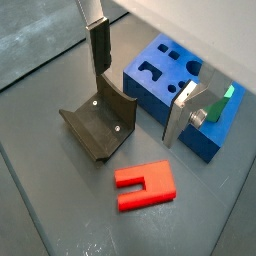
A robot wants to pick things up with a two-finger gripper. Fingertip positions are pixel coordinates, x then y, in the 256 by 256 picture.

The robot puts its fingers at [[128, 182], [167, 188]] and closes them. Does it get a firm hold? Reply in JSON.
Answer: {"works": false, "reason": "too_narrow"}

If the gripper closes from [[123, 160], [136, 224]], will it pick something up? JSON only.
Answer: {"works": true}

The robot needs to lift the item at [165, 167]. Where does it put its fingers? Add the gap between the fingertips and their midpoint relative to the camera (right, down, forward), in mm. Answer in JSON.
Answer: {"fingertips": [[139, 162], [149, 214]], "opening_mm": 74, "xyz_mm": [35, 80, 284]}

